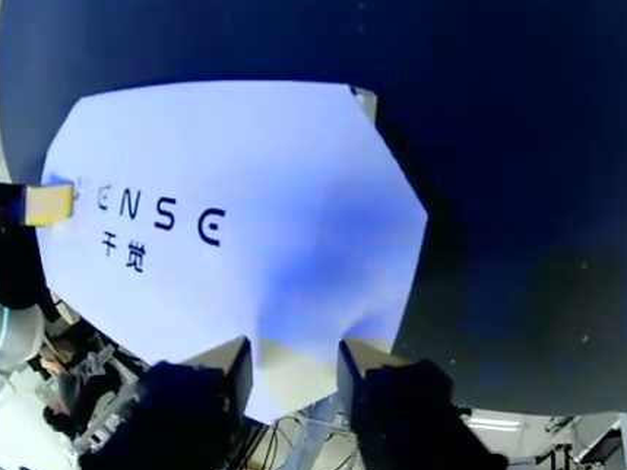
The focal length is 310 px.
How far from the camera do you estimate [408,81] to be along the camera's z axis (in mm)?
129

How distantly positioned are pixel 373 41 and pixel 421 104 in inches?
1.52

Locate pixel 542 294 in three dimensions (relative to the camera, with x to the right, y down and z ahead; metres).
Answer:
(0.141, 0.037, 0.147)

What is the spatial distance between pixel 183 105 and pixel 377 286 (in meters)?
0.126

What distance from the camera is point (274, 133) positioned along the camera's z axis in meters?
0.121

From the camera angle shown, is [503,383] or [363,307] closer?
[363,307]

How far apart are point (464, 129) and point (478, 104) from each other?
0.049ft

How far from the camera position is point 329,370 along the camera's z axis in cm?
11.0

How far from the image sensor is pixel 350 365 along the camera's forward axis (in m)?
0.092

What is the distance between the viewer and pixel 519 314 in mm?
158

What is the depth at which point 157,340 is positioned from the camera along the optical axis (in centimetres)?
14.6

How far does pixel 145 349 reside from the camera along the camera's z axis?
0.495ft

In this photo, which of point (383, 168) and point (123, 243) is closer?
point (383, 168)

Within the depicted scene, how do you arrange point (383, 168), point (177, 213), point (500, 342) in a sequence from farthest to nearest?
point (500, 342), point (177, 213), point (383, 168)

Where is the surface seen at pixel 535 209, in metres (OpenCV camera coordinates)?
(0.118, -0.012, 0.131)

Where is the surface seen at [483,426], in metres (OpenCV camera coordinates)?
(0.962, 1.069, 1.265)

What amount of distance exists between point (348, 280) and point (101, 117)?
0.614 ft

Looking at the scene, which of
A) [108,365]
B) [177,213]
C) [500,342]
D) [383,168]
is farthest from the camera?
[108,365]

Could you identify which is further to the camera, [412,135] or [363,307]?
[412,135]

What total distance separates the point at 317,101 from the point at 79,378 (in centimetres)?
280.7

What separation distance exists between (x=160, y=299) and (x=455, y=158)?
0.167 metres

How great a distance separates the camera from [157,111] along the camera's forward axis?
0.141 meters

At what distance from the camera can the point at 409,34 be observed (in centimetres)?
11.8
